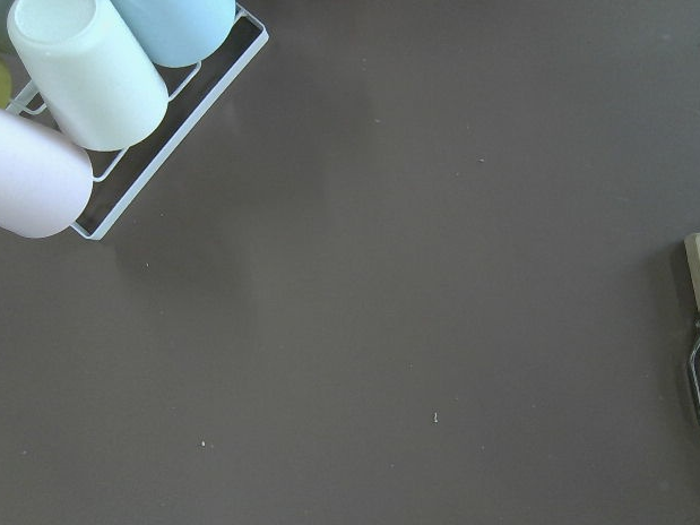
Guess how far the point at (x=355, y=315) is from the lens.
That's 42.4 centimeters.

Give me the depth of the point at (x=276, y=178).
Roughly 43.6 centimeters from the viewpoint.

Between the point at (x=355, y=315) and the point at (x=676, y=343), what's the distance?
That's roughly 25.0 centimeters.

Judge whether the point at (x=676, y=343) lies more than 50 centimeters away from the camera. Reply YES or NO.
NO

